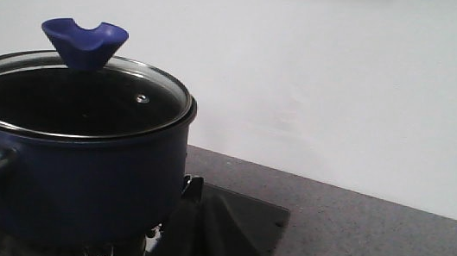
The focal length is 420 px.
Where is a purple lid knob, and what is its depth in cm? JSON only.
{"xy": [85, 49], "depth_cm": 29.6}
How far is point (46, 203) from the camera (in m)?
0.265
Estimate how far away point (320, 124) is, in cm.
52.6
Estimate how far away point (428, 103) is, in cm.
47.0
